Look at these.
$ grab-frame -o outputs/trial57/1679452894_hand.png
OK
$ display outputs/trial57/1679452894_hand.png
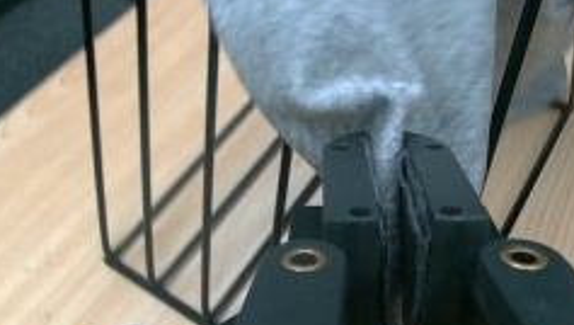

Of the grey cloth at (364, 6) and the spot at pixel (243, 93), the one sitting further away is the spot at pixel (243, 93).
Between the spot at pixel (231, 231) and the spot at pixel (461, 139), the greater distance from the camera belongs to the spot at pixel (231, 231).
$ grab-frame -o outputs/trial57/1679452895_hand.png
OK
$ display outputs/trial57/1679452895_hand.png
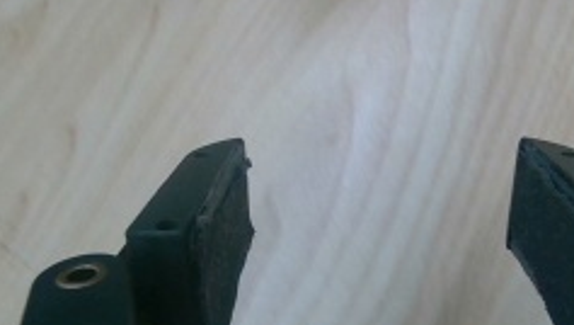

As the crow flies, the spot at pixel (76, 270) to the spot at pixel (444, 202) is 12.0 cm.
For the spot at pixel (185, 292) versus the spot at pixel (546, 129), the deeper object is the spot at pixel (546, 129).
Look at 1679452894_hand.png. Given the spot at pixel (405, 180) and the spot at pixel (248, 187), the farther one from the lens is the spot at pixel (248, 187).
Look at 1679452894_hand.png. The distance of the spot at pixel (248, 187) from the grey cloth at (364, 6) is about 15.8 cm.
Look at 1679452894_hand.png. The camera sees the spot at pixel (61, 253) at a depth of 27.6 cm.
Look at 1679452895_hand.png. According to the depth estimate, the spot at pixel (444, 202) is 16.5 cm from the camera.
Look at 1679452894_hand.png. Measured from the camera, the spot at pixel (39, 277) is 26.9 cm away.
